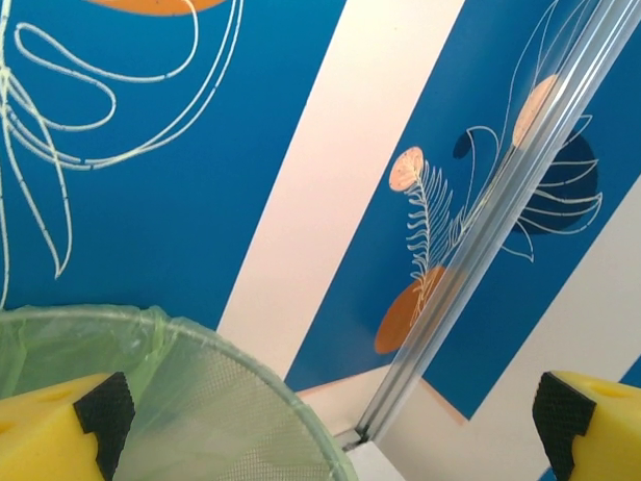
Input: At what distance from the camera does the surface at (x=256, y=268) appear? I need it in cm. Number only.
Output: 35.9
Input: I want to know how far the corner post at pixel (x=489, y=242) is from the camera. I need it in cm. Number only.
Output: 59.7
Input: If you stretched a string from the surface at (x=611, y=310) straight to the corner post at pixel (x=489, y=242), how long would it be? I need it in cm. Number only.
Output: 17.1
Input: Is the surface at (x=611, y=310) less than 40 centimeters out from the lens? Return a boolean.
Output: false
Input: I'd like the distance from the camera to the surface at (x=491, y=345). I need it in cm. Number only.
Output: 60.0
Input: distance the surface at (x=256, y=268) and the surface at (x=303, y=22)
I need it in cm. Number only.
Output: 19.6
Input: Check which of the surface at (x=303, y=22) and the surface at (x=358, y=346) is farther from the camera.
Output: surface at (x=358, y=346)
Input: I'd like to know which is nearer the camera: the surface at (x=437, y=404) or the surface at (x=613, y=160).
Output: surface at (x=613, y=160)
